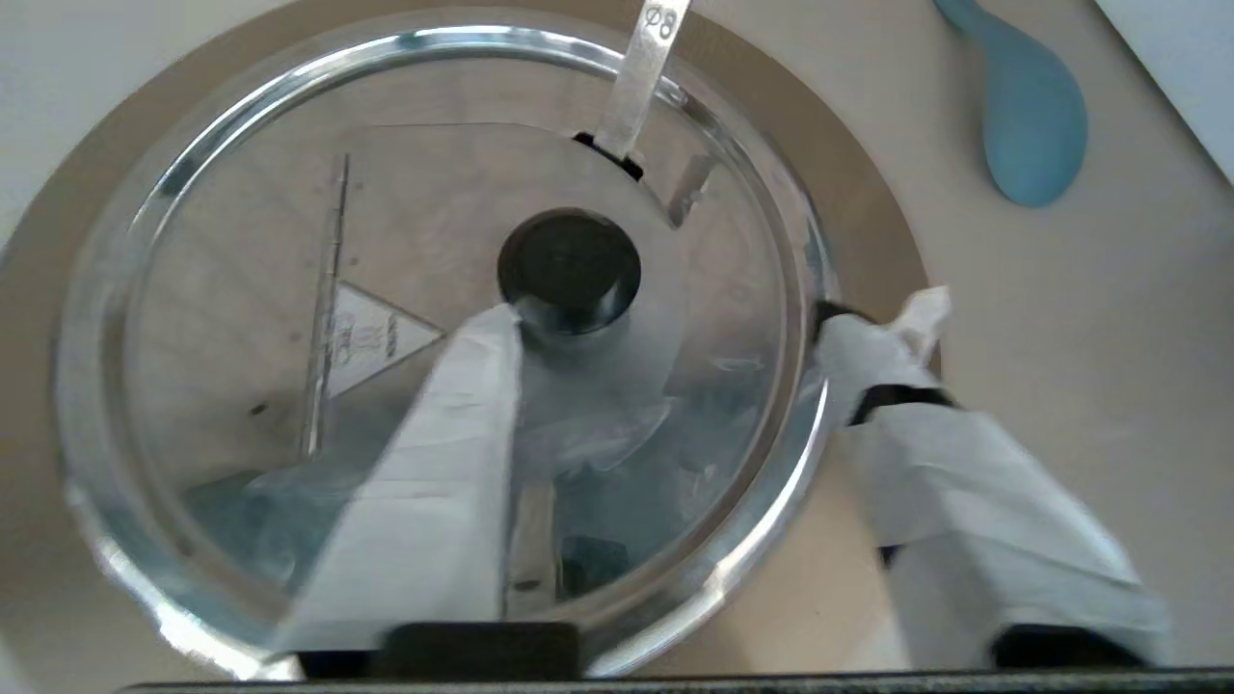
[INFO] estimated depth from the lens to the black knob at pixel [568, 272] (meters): 0.19
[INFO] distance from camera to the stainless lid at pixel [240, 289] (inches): 8
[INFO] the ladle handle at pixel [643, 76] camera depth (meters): 0.22
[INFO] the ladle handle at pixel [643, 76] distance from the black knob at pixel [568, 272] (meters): 0.08
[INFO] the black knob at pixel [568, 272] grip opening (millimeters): 44
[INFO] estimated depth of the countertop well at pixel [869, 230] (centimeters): 23
